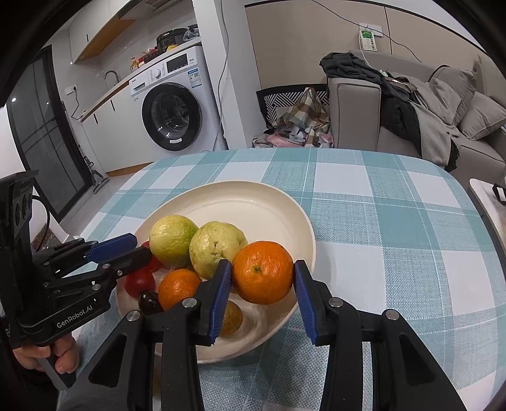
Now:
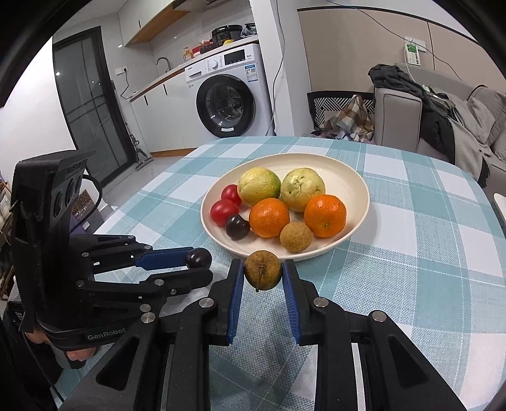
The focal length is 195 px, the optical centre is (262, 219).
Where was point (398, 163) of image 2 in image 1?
[359, 171]
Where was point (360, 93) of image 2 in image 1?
[312, 85]
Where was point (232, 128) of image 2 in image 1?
[180, 139]
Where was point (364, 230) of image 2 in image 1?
hidden
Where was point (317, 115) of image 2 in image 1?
[269, 113]
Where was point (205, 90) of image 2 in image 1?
[150, 102]
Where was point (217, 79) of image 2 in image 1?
[160, 89]
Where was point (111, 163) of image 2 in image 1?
[69, 189]
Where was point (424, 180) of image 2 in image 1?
[393, 191]
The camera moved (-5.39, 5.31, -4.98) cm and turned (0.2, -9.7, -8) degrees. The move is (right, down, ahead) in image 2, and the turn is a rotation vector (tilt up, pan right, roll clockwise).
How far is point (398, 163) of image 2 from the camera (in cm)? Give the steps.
Same point in image 1: (359, 171)
Lens distortion: too large to triangulate
Depth by eye ≈ 27.2 cm
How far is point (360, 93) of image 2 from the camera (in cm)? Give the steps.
Same point in image 1: (312, 85)
Lens distortion: too large to triangulate
Depth by eye ≈ 110.2 cm
